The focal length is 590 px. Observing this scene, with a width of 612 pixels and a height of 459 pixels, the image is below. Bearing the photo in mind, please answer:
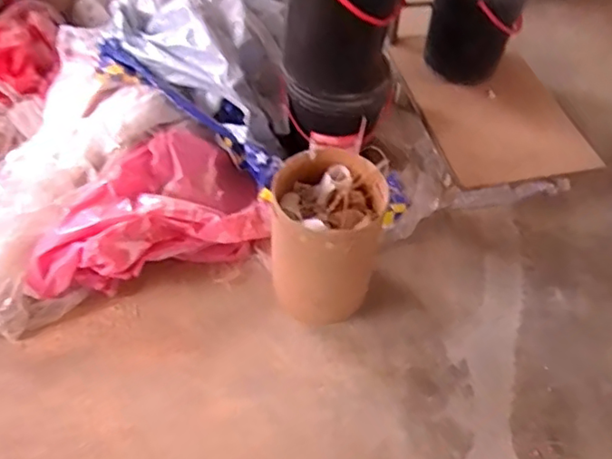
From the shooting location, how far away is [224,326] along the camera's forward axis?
1696 mm

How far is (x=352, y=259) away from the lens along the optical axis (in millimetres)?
1530

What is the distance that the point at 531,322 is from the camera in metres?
1.780

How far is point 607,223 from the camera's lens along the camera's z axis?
2038 mm

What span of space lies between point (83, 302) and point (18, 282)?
0.629 ft

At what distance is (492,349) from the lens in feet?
5.545

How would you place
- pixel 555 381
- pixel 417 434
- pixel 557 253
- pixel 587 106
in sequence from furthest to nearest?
pixel 587 106
pixel 557 253
pixel 555 381
pixel 417 434

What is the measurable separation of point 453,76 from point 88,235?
140.6cm

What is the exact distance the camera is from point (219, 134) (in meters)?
1.946

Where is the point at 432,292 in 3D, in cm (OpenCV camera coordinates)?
(38.7, 19.3, 179.8)

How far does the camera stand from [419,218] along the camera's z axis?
1981mm

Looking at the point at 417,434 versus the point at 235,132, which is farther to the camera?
the point at 235,132

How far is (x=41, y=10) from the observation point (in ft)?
7.215

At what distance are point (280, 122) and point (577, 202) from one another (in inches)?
43.45

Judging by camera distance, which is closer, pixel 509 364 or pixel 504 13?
pixel 509 364

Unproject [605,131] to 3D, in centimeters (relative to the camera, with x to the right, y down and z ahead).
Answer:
(124.9, -41.1, 242.0)

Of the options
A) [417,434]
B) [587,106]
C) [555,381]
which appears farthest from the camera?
[587,106]

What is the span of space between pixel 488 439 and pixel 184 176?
1.165 m

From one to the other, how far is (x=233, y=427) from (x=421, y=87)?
1.327m

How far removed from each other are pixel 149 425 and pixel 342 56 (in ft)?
3.723

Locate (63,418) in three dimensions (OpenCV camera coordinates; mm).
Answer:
(-630, 490, 1554)

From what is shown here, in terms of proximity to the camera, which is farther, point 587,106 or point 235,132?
point 587,106

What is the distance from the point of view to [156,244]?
1699mm
